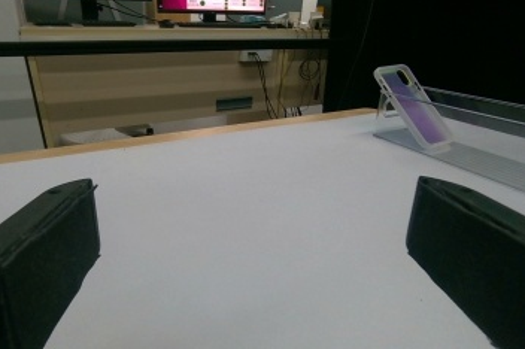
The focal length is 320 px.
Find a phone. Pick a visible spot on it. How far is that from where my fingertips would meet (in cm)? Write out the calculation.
Where the fingertips would meet: at (247, 188), depth: about 11.2 cm
Phone: at (400, 87), depth: about 49.7 cm
Forward = object depth - fingertip depth = 49.7 - 11.2 = 38.5 cm
Right of the fingertips: about 27.3 cm
Down from the fingertips: about -13.4 cm
Straight-line distance = sqrt(forward^2 + right^2 + down^2) = sqrt(38.5^2 + 27.3^2 + (-13.4)^2) = 49.1 cm
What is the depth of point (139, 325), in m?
0.191
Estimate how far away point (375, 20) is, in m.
1.310
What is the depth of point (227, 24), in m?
1.689
